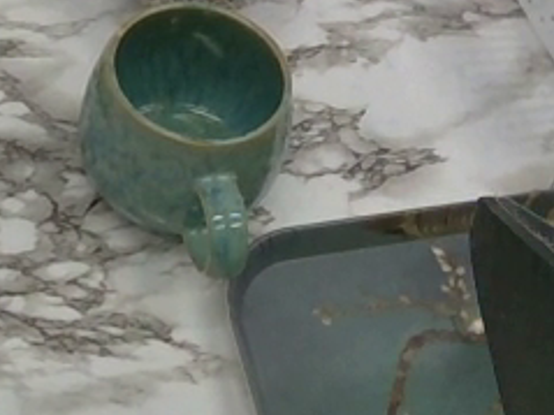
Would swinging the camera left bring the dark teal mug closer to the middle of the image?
yes
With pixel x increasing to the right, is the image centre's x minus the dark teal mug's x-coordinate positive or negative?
positive
